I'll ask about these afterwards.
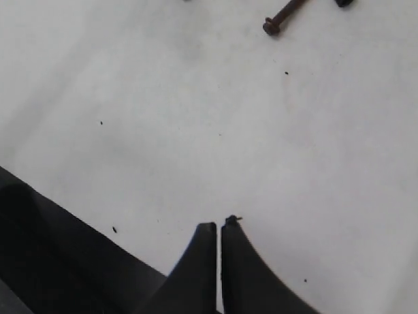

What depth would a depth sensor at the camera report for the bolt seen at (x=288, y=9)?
346 millimetres
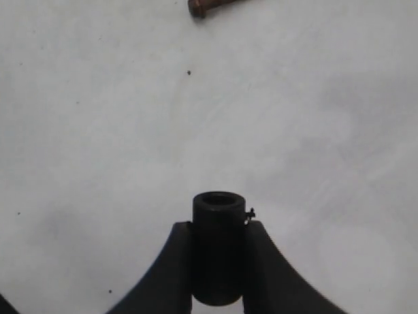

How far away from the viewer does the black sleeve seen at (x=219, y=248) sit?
106 millimetres
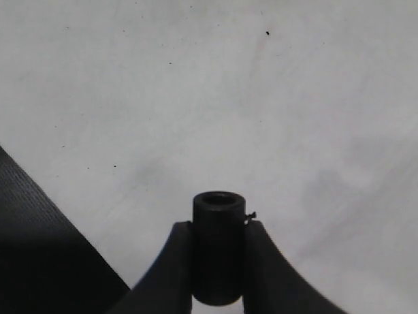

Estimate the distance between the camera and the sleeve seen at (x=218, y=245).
106 millimetres
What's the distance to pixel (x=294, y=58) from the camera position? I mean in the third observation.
314 millimetres
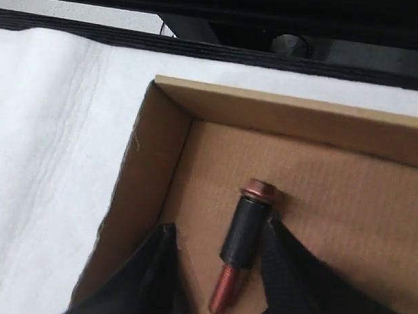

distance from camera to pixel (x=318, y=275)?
84 millimetres
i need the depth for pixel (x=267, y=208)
192 millimetres
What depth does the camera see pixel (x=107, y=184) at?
254 millimetres
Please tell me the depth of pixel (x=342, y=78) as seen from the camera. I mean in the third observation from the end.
296 millimetres
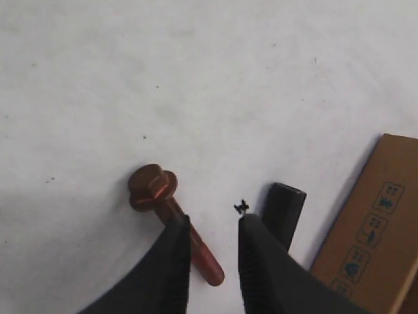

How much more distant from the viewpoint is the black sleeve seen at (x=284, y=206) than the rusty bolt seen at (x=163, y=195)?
37 millimetres
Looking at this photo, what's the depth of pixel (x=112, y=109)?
136 millimetres
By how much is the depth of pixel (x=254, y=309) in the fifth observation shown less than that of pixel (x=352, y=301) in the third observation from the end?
203 millimetres
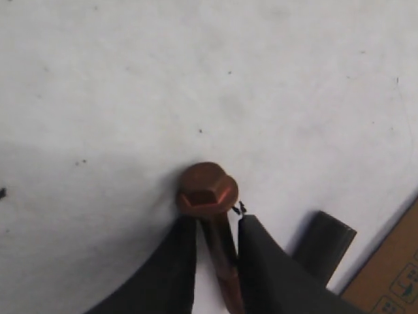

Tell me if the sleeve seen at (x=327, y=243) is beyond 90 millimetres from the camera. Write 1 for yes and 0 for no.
1
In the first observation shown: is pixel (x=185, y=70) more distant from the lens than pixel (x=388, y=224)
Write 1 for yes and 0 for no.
1
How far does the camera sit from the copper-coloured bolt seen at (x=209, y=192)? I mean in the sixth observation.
101 millimetres
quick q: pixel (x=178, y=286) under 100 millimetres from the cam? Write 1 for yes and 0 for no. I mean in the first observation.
1
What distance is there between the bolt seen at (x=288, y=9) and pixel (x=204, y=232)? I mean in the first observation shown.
309 millimetres
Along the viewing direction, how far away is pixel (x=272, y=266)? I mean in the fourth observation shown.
105 millimetres
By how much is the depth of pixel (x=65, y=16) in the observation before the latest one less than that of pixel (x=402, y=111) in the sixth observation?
49 millimetres
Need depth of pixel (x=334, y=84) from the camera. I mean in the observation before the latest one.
198 millimetres
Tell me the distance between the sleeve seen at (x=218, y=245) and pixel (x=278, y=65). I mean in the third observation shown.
246 millimetres
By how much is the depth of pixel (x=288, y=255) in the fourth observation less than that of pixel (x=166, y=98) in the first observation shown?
311 millimetres
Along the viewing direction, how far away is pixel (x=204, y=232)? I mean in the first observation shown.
108 millimetres
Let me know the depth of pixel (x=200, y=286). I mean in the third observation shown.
109 millimetres
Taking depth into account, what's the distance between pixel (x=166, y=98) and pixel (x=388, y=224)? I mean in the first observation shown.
268 millimetres
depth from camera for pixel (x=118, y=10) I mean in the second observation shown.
272 millimetres
